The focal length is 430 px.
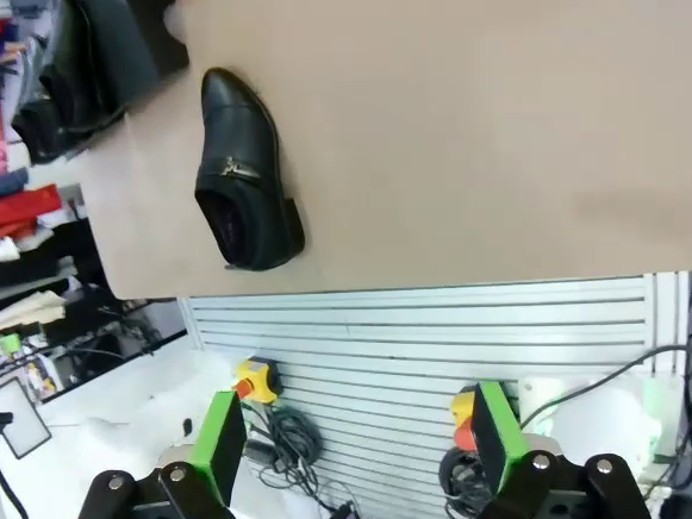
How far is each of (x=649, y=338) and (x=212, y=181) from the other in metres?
0.572

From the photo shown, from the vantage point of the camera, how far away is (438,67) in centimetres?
38.3

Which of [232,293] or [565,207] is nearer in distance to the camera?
[565,207]

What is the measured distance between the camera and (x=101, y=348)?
325.0 cm

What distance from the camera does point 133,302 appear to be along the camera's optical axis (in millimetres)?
3059

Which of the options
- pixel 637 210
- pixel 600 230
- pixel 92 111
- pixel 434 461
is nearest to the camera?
pixel 637 210

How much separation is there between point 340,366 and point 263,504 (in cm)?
61.5

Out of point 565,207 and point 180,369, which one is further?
point 180,369

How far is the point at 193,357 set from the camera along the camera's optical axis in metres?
1.060

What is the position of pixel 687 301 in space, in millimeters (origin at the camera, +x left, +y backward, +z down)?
(-417, -408, 48)

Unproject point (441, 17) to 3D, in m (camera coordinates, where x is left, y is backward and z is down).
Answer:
(-0.090, -0.363, -0.233)

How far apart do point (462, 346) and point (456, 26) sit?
44.0 cm

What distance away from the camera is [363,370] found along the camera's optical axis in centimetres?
75.0

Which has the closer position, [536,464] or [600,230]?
[536,464]

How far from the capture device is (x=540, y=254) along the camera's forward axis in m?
0.383

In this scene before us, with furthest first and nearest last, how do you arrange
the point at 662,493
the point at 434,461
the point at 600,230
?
1. the point at 434,461
2. the point at 662,493
3. the point at 600,230

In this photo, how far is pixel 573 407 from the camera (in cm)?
49.6

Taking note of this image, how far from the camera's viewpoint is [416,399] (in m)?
0.699

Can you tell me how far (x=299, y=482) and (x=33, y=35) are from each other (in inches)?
45.60

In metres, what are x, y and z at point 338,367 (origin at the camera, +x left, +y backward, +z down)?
(0.013, -0.781, 0.199)

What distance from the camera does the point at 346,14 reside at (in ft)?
1.369

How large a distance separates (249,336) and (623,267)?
0.754 meters

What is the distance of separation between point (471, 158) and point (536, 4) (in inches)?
6.44
